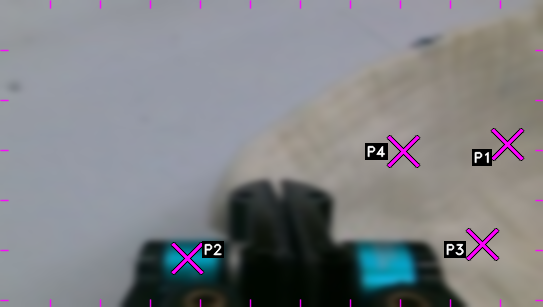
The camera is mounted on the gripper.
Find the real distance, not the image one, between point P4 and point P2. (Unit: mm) My estimate is 128 mm.
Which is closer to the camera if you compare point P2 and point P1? That would be point P2.
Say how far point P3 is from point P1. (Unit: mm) I'd say 49 mm.
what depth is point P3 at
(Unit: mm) I'd estimate 209 mm.
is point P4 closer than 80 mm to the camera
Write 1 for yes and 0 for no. 0
